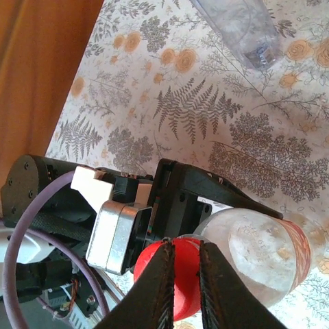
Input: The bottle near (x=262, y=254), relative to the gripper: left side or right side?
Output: Right.
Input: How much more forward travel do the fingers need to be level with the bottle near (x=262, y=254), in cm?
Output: 4.3 centimetres.
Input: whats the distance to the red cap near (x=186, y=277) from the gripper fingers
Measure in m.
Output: 0.008 metres.
